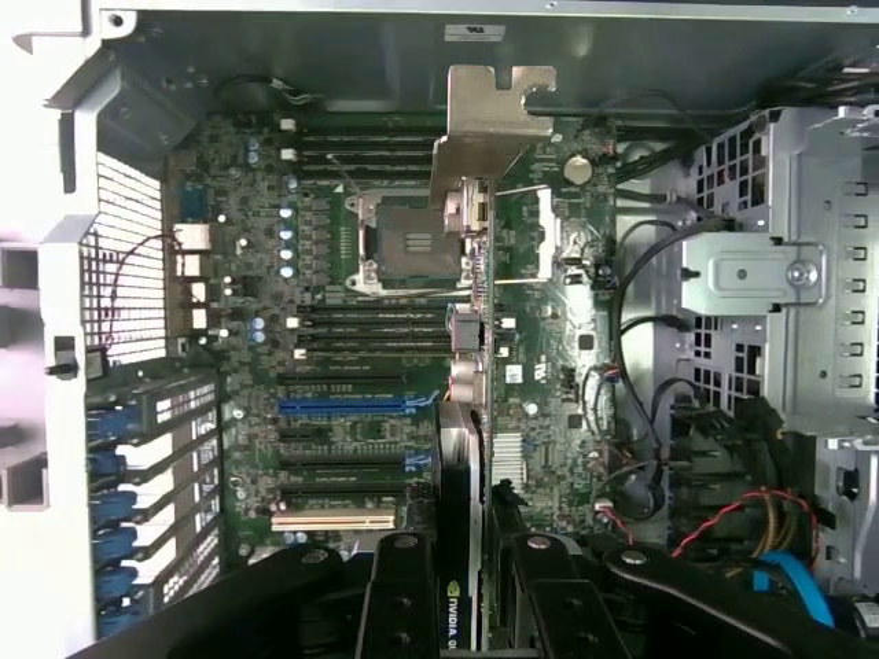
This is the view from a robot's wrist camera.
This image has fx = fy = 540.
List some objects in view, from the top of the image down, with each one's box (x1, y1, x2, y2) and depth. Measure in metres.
1. black cable: [214, 74, 317, 106], 0.353 m
2. green computer motherboard: [169, 115, 615, 562], 0.383 m
3. black cable: [615, 188, 673, 205], 0.395 m
4. black cable: [610, 218, 733, 459], 0.329 m
5. black cable: [621, 314, 692, 336], 0.404 m
6. blue cable: [753, 552, 835, 627], 0.245 m

